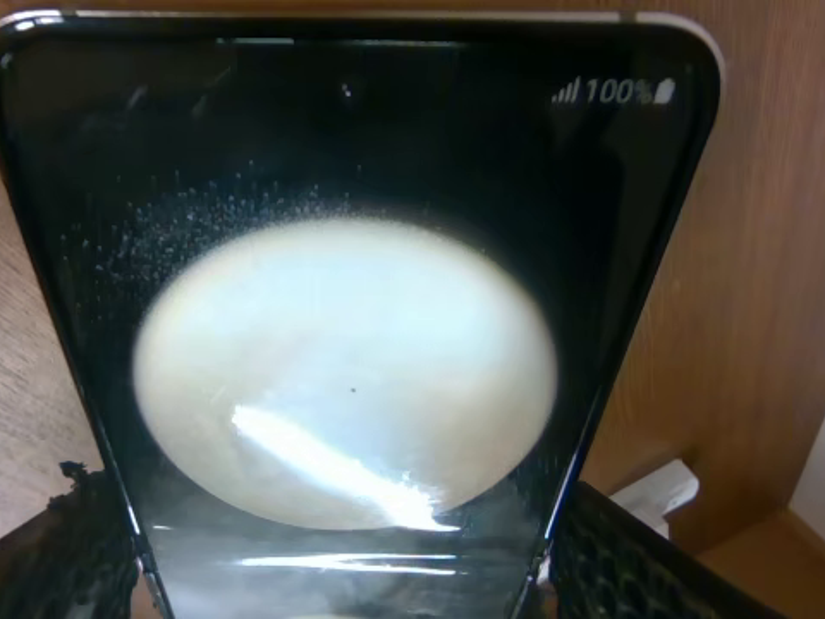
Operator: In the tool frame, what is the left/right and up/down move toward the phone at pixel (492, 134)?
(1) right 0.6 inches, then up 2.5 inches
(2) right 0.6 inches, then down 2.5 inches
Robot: 1
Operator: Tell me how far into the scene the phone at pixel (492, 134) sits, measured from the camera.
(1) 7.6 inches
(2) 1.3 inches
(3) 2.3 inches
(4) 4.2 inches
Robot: 3
